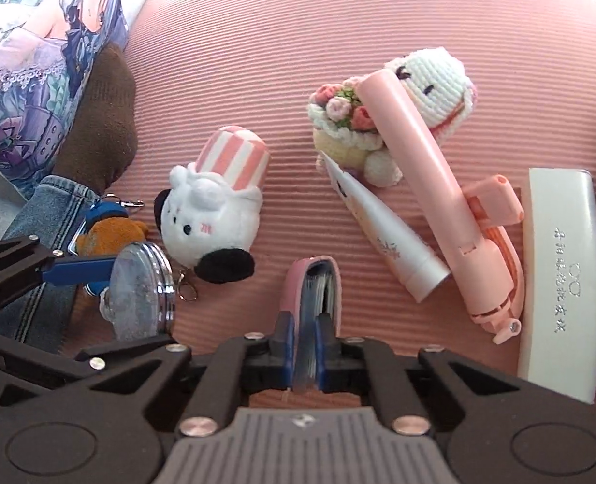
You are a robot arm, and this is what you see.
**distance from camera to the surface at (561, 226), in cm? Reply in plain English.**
The surface at (561, 226) has a depth from the camera of 18.4 cm.

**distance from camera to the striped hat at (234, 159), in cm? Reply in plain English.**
The striped hat at (234, 159) has a depth from the camera of 25.3 cm.

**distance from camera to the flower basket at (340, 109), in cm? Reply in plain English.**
The flower basket at (340, 109) has a depth from the camera of 21.6 cm.

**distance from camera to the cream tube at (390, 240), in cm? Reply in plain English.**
The cream tube at (390, 240) has a depth from the camera of 21.1 cm.

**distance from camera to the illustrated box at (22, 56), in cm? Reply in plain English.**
The illustrated box at (22, 56) has a depth from the camera of 22.8 cm.

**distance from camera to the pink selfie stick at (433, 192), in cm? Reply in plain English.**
The pink selfie stick at (433, 192) has a depth from the camera of 19.3 cm.

